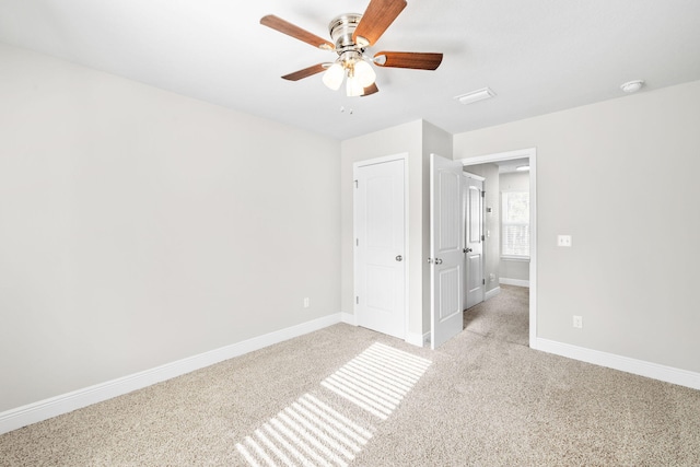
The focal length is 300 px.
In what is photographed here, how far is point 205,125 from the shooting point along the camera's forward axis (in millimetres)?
2807

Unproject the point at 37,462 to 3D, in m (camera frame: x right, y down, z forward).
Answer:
(-1.76, 1.29, 1.69)

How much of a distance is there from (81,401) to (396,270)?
2.95 meters

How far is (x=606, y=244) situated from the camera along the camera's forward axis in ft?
9.21

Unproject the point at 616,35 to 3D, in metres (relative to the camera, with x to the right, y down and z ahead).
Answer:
(1.60, -1.19, 1.80)

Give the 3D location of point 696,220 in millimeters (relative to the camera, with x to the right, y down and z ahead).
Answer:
(2805, -106, 2426)

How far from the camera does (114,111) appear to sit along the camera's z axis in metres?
2.32

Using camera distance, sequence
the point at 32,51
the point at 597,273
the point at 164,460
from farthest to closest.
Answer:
the point at 597,273 > the point at 32,51 > the point at 164,460

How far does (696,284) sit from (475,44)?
8.67ft

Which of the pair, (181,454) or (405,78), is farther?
(405,78)

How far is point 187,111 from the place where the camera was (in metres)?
2.70

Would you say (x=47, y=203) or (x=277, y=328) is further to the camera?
(x=277, y=328)

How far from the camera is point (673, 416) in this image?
2066 millimetres

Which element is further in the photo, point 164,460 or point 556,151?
point 556,151

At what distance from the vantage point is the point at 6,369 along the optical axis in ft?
6.32

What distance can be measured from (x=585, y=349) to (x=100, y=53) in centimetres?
471

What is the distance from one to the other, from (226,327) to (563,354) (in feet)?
11.1

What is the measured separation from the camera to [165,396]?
91.7 inches

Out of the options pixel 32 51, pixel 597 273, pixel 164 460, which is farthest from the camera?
pixel 597 273

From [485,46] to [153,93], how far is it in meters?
2.58

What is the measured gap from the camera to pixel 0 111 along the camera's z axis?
1902 mm

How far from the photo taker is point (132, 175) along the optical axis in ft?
7.91

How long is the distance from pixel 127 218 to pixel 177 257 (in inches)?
19.4
